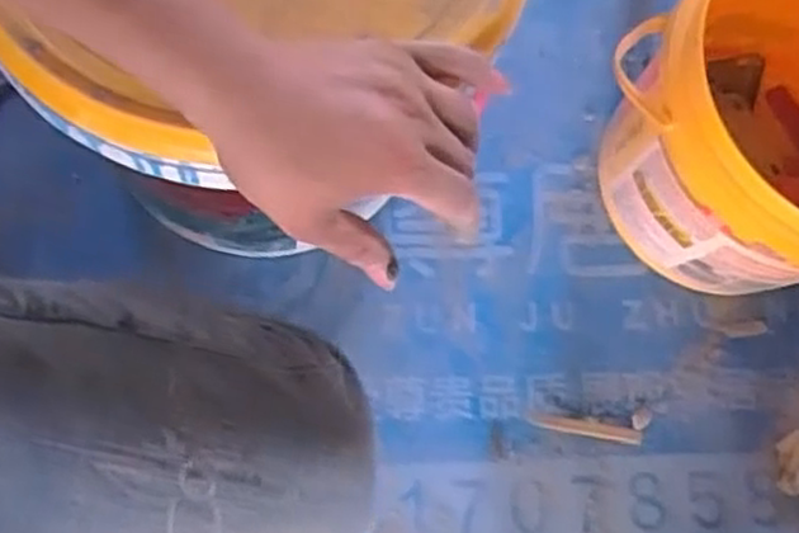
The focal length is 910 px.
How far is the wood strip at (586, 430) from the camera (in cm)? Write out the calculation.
Opposite edges: (531, 417), (643, 436)
Physical size ≈ 9.1 cm
Apparent size = √((643 − 531)² + (436 − 417)²) = 114 px
Distance from the camera = focal length × physical size ÷ apparent size = 910 × 9.1 ÷ 114 = 72.6 cm
